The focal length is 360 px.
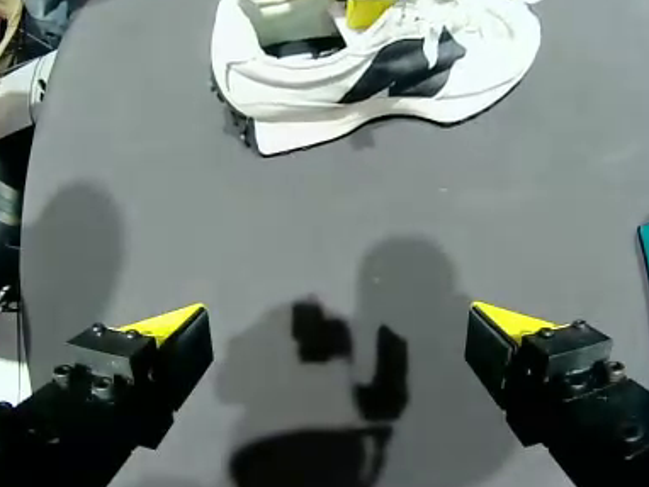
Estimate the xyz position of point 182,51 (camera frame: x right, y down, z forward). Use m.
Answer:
(-0.150, -0.192, 0.313)

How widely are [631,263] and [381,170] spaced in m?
0.256

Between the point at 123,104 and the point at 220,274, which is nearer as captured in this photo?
the point at 220,274

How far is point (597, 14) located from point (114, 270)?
2.060ft

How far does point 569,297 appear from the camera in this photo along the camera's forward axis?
0.247 metres

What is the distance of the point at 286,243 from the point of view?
271 millimetres

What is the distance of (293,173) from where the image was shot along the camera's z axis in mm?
281

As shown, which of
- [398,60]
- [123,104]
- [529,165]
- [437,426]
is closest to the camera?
[398,60]

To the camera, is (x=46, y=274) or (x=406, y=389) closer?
(x=406, y=389)

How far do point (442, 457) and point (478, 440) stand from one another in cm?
3.0

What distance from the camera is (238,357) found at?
25.7 cm

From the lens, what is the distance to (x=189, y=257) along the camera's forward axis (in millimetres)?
273

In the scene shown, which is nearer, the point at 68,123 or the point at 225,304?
the point at 225,304

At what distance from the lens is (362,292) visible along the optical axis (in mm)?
261

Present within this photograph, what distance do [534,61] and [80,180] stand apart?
47.5 centimetres

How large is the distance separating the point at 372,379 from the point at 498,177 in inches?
7.42

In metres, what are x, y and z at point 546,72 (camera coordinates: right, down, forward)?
(0.228, -0.167, 0.287)

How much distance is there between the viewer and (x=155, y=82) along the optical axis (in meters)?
0.308

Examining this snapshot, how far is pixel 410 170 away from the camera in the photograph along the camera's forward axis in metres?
0.276

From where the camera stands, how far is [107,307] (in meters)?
0.268

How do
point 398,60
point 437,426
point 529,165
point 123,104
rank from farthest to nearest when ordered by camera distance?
1. point 123,104
2. point 529,165
3. point 437,426
4. point 398,60

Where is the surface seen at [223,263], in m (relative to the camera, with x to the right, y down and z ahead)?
(-0.077, 0.017, 0.271)

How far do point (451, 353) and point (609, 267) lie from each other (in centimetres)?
16.7
